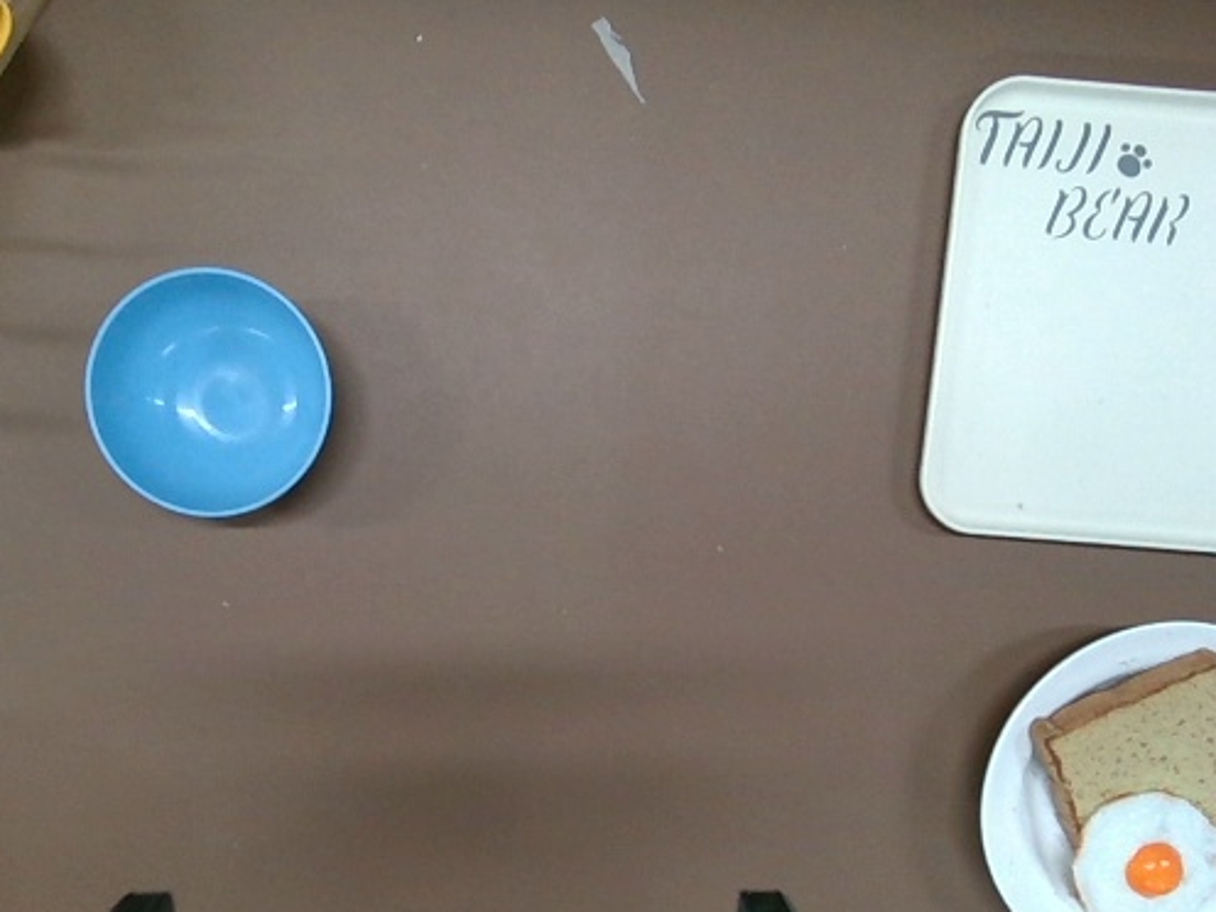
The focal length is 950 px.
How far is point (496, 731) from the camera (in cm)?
59.0
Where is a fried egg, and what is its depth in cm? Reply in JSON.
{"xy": [1146, 866], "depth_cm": 55.7}
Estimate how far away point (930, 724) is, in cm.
58.8
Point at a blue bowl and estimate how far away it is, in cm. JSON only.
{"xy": [209, 383], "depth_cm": 56.3}
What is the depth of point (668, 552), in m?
0.579
